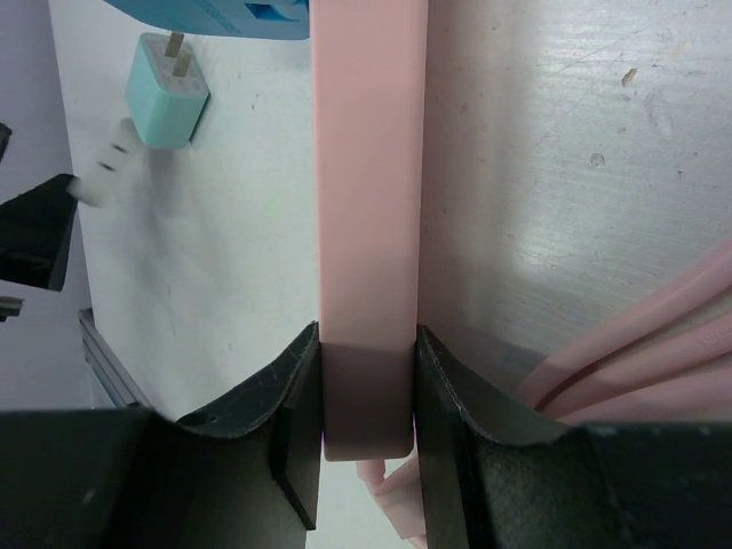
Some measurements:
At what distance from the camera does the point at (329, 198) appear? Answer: 11.5 centimetres
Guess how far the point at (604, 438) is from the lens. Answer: 3.3 centimetres
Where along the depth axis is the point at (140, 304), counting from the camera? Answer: 40.5 centimetres
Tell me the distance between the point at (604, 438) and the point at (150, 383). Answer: 47.2 centimetres
